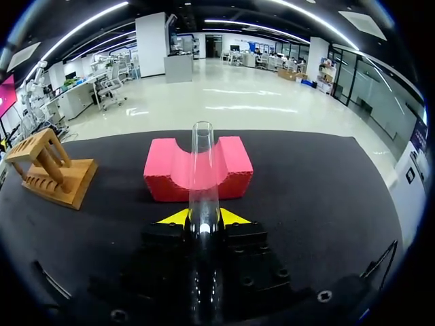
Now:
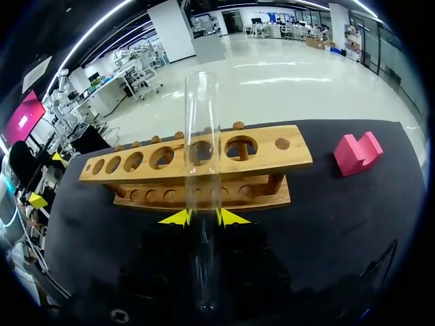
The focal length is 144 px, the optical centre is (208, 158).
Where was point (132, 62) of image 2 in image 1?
[107, 69]
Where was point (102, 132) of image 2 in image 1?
[62, 135]
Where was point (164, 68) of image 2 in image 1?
[135, 82]
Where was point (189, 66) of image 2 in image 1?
[157, 83]
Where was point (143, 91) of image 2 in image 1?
[108, 101]
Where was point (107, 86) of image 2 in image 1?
[76, 89]
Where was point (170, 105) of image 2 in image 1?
[126, 120]
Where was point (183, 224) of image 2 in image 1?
on the gripper
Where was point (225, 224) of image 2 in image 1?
on the gripper
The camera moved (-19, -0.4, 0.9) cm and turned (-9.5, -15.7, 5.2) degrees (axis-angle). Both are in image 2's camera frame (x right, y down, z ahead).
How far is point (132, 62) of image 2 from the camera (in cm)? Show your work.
Match in image 1: (107, 69)
Lens distortion: too large to triangulate
Estimated depth ≈ 294.4 cm
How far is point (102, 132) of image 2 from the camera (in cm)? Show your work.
Match in image 1: (62, 135)
Lens distortion: too large to triangulate
Estimated depth ≈ 229.9 cm
